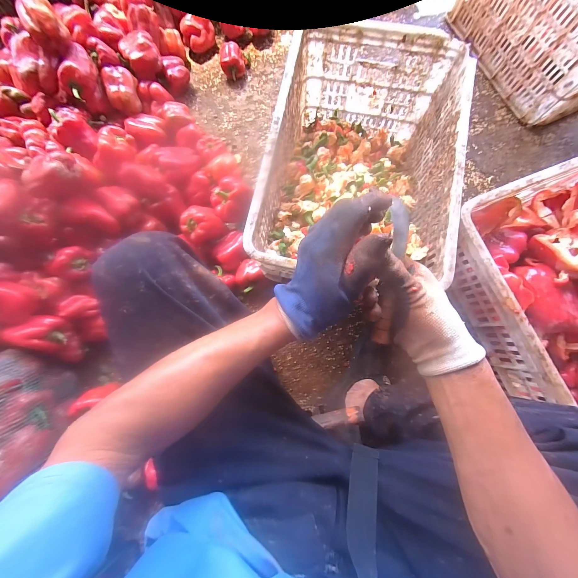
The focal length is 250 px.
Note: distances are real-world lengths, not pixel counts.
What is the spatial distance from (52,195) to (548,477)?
98.2cm

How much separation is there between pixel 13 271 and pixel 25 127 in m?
0.405

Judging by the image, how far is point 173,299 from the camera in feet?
0.958

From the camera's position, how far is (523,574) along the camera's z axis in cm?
22.4

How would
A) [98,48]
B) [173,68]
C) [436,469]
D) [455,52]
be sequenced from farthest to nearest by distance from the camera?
[173,68] > [98,48] > [455,52] > [436,469]

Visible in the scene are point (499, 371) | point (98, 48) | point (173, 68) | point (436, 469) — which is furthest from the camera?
point (173, 68)

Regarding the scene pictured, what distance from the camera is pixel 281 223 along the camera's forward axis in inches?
22.91

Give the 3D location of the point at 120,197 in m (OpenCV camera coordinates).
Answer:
(-0.434, -0.237, 0.643)

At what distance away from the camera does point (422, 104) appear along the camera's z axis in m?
0.612

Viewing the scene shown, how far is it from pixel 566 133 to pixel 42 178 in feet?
4.461

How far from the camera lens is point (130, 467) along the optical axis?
0.249 metres

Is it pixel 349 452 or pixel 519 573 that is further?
pixel 349 452

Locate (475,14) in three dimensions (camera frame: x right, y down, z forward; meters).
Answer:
(0.537, -0.792, 0.720)

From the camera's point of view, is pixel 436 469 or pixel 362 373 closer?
pixel 436 469

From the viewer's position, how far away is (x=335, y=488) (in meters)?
0.324

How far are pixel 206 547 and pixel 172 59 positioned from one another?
1115 mm

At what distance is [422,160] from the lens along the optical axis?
605mm

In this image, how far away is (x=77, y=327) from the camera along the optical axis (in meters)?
0.680

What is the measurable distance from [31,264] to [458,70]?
3.659 ft

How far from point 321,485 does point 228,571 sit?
0.136 metres

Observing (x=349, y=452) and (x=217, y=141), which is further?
(x=217, y=141)

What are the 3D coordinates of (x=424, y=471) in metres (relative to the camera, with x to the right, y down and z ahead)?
(0.175, 0.235, 0.322)

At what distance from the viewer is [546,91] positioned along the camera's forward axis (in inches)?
25.65
